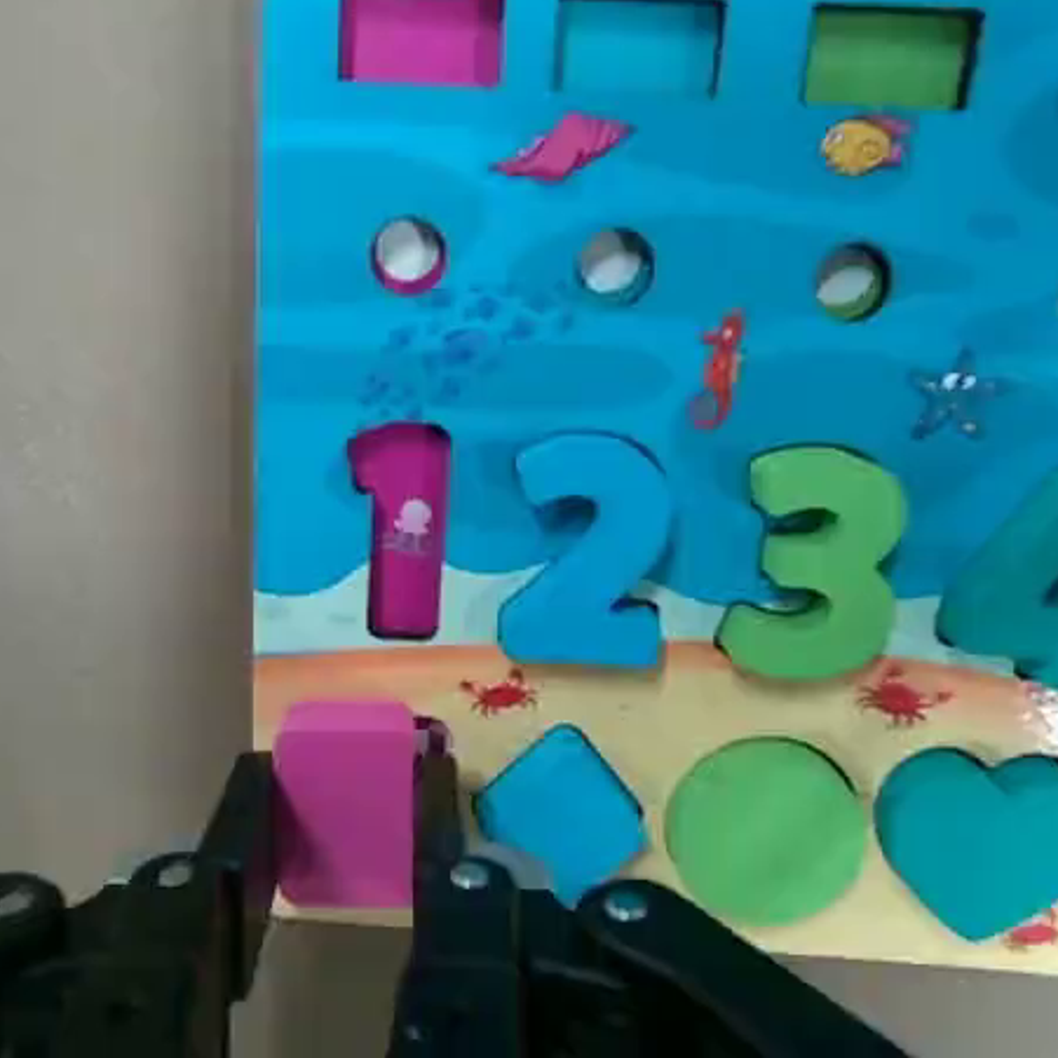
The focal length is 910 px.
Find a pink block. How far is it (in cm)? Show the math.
Location: (346, 801)
Endpoints: (347, 700), (347, 909)
Span in pixels = 909 - 700 = 209 px
Actual span ≈ 3.2 cm
Depth = focal length · actual span / span in pixels = 910 · 3.2 / 209 = 13.9 cm
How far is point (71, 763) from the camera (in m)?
0.179
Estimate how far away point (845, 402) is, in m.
0.147
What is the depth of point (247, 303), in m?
0.155
